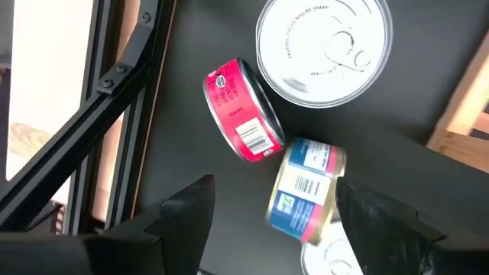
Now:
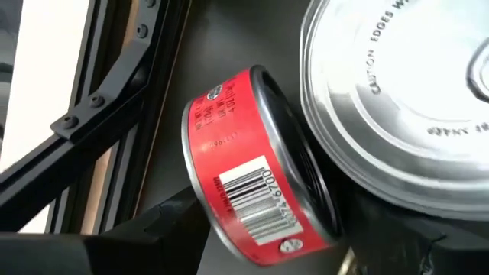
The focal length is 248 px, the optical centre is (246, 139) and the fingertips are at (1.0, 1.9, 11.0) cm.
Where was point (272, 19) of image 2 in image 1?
[234, 9]
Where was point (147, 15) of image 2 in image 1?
[149, 6]
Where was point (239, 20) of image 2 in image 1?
[212, 8]
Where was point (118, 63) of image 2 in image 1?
[130, 41]
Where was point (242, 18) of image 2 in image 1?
[214, 7]
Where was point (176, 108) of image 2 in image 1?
[172, 72]
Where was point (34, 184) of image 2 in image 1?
[90, 129]
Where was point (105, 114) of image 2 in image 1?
[129, 77]
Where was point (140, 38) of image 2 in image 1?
[145, 23]
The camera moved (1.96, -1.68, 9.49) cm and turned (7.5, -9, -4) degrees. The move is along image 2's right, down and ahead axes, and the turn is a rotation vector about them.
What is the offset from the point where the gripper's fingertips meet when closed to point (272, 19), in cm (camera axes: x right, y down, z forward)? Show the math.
Match in image 1: (234, 9)
Lens distortion: small
With the camera's turn undone = (234, 9) rotated by (-7.5, 9, 4) degrees = (280, 48)
Disparity in y = 48 − 19 = 29 px
Pixels from centre = 48 − 139 = -91 px
Depth = (focal length × move down − pixels from centre × move ahead) / disparity = (248 × (-1.68) − (-91) × 9.49) / 29 = (-416.64 − (-863.59)) / 29 = 446.95 / 29 = 15.4 cm
Right of the camera = (x − centre x) × depth / focal length = (272 − 246) × 15.4 / 248 = 1.6 cm
Down from the camera = (y − centre y) × depth / focal length = (19 − 139) × 15.4 / 248 = -7.5 cm
Offset = (right, down, depth) − fingertips = (1.6, -7.5, 15.4) − (1.0, 1.9, 11.0) = (0.6, -9.4, 4.4) cm
Between the fingers? no
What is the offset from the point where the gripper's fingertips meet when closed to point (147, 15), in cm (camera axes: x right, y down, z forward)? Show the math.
Match in image 1: (149, 6)
Lens distortion: small
With the camera's turn undone = (149, 6) rotated by (-7.5, 9, 4) degrees = (203, 45)
Disparity in x = 203 − 147 = 56 px
Pixels from centre = 203 − 246 = -43 px
Depth = (focal length × move right − pixels from centre × move ahead) / disparity = (248 × 1.96 − (-43) × 9.49) / 56 = (486.08 − (-408.07)) / 56 = 894.15 / 56 = 16.0 cm
Right of the camera ≈ -6.5 cm
Down from the camera ≈ -8.1 cm
Offset = (right, down, depth) − fingertips = (-6.5, -8.1, 16.0) − (1.0, 1.9, 11.0) = (-7.5, -10.0, 5.0) cm
Between the fingers? no
